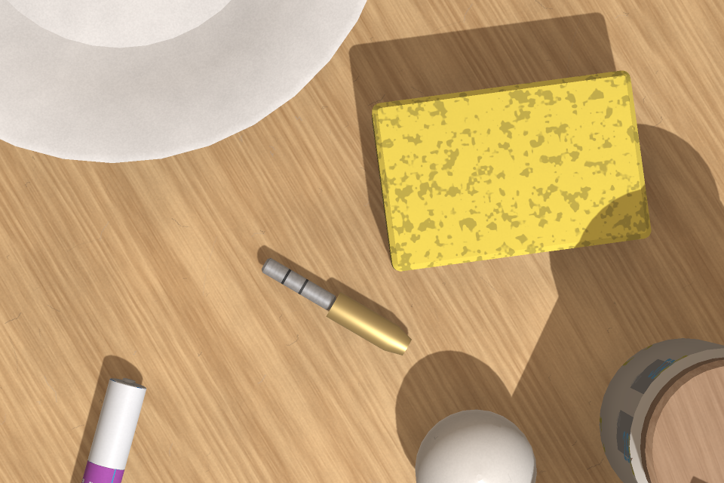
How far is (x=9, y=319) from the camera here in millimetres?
721

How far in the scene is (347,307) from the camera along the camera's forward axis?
711mm

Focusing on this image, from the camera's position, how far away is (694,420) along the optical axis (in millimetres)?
613

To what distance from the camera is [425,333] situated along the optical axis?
0.721 m

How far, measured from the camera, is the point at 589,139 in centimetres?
69.0

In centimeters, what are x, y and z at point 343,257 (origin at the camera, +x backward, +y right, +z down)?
(-72.1, -0.7, 0.6)

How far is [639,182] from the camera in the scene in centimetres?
69.0

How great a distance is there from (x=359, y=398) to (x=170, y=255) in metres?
0.090

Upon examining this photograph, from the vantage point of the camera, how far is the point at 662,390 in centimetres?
62.2

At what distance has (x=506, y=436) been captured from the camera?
2.245 ft

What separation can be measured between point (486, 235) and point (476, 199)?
1.3cm

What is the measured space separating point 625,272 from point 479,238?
6.7 cm

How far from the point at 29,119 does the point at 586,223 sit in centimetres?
20.8

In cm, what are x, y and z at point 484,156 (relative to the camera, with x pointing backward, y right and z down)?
(-69.0, 4.4, -3.1)
